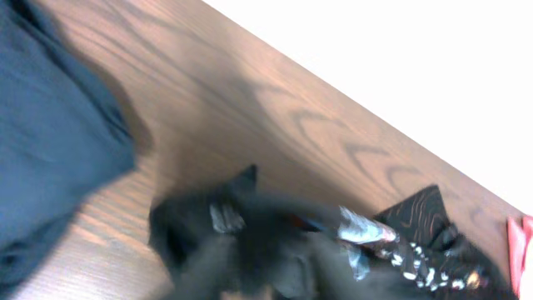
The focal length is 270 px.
**does the black cloth at column 67, row 147 fall within 4 inches of gripper tips
Return a boolean.**
False

